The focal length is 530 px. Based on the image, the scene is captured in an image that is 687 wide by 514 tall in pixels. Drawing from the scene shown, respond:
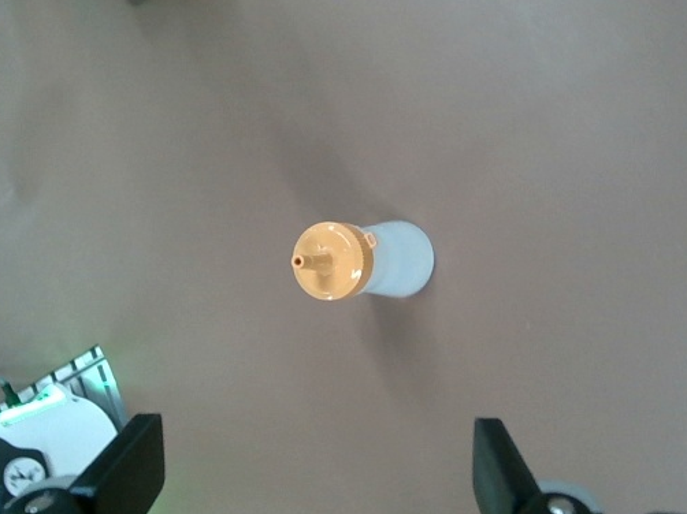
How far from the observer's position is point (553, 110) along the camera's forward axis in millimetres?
442

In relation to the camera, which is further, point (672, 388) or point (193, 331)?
point (193, 331)

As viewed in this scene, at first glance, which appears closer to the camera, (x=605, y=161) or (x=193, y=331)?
(x=605, y=161)

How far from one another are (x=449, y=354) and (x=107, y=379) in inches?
16.63

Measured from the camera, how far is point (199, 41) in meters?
0.591

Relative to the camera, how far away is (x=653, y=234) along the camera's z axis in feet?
1.357

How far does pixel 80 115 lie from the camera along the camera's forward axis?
667mm

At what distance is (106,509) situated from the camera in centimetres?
12.0

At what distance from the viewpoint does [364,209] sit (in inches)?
20.20

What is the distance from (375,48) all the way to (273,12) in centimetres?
12.9

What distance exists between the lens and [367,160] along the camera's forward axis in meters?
0.512

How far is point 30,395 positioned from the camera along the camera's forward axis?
708mm

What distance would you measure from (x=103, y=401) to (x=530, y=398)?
0.498 m

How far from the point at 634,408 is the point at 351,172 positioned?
32.0 centimetres

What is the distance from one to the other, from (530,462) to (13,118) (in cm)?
75.6

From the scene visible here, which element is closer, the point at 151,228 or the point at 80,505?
the point at 80,505

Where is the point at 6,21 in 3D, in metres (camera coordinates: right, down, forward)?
(-0.464, -0.325, 0.721)

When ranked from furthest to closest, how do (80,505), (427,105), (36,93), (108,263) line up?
(36,93) > (108,263) > (427,105) > (80,505)

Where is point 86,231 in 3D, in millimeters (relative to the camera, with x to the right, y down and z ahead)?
(-319, -32, 663)

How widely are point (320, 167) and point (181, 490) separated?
39.4cm

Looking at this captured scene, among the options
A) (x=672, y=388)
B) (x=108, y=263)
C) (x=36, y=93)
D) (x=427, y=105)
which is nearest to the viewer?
(x=672, y=388)

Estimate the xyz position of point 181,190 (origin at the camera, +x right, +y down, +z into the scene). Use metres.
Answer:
(-0.184, -0.076, 0.603)

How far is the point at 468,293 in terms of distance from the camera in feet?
1.556
